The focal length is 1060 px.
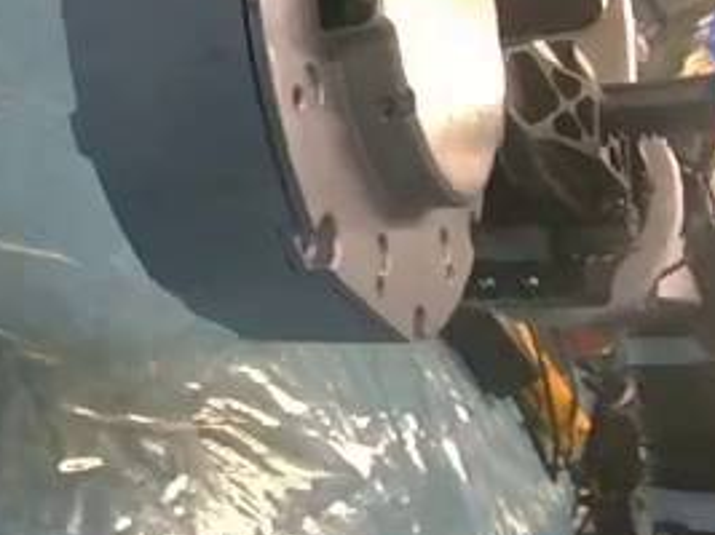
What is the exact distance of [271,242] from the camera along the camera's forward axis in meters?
0.123

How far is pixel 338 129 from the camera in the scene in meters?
0.127

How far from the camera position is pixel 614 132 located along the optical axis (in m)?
0.245

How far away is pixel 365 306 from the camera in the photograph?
13.5cm

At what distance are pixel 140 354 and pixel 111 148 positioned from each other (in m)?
0.227

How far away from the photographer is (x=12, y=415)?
25.4cm

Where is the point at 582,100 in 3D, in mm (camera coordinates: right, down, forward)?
(47, -36, 230)

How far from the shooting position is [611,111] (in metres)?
0.246

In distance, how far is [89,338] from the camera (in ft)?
1.029

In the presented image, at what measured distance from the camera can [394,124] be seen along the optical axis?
0.132 metres

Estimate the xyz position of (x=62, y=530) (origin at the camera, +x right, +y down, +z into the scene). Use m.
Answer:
(-0.070, 0.063, 0.249)

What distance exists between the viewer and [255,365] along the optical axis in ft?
1.435

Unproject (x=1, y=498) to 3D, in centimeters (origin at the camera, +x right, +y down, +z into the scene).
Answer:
(-8.0, 5.2, 23.4)
